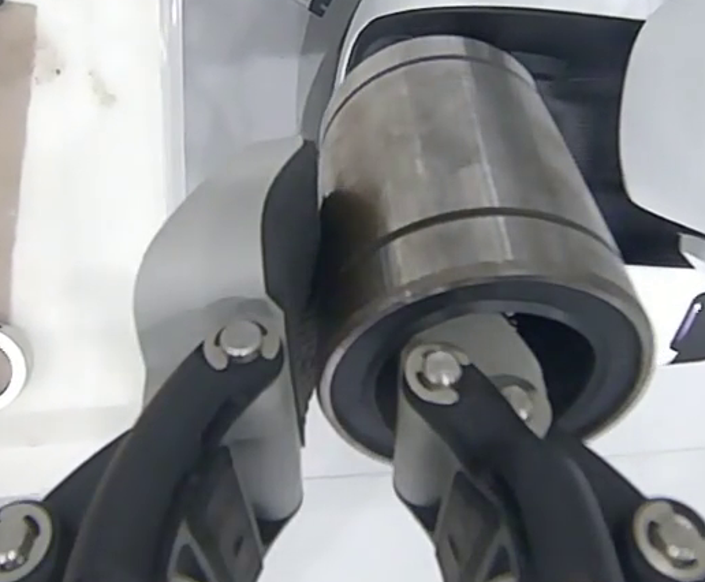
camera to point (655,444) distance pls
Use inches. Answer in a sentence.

Measured from the camera, point (655,444) is 50.6 in away.

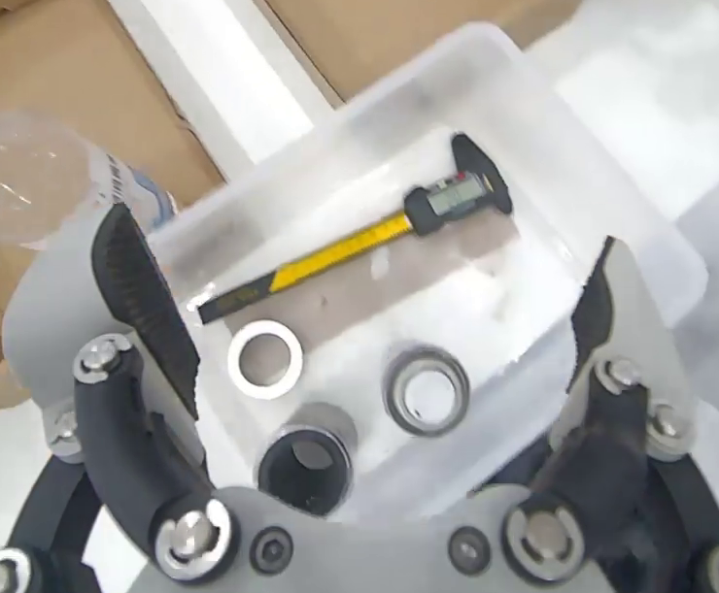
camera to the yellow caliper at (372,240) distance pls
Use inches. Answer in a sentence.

Measured from the camera, the yellow caliper at (372,240) is 13.0 in away.

